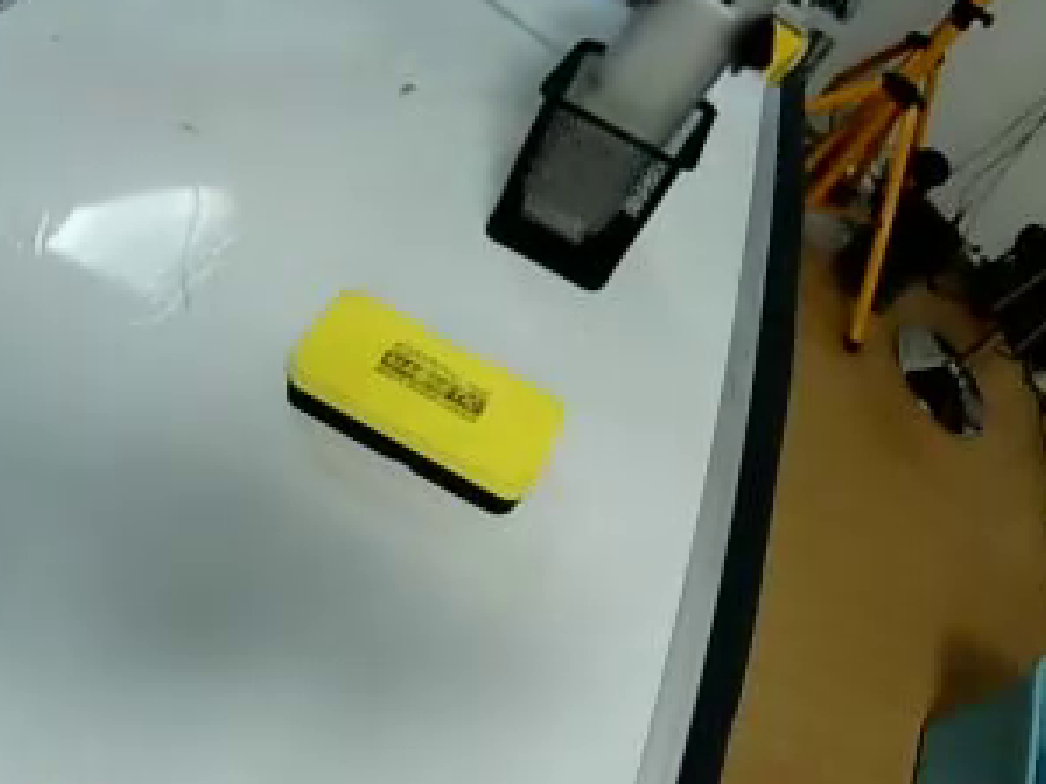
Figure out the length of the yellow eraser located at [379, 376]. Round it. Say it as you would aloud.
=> four inches
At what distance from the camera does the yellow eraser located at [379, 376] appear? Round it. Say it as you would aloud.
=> eleven inches
